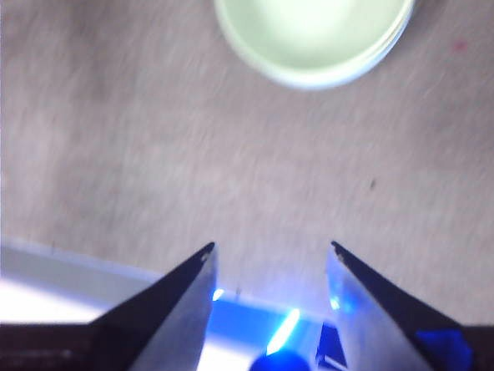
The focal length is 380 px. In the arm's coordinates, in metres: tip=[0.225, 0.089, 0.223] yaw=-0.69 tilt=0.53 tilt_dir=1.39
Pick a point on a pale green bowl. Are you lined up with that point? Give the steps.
Pale green bowl: at (310, 33)
Going straight down, the gripper lands at: (340, 234)
Error right in the image ≈ -0.024 m
Error up in the image ≈ 0.176 m
Image right, in the arm's axes = (cos(yaw), sin(yaw)) = (cos(-0.69), sin(-0.69)) = (0.771, -0.637)
Image up, in the arm's axes = (-sin(yaw), cos(yaw)) = (0.637, 0.771)
Move = error right × image right + error up × image up = -0.024 × (0.771, -0.637) + 0.176 × (0.637, 0.771) = (0.094, 0.151) m
Target = tip + move = (0.225, 0.089) + (0.094, 0.151) = (0.319, 0.240) m
Length of the move = √(0.094² + 0.151²) = 0.178 m
Lined up (within 0.02 m)? 0.178 ≥ 0.02, so no
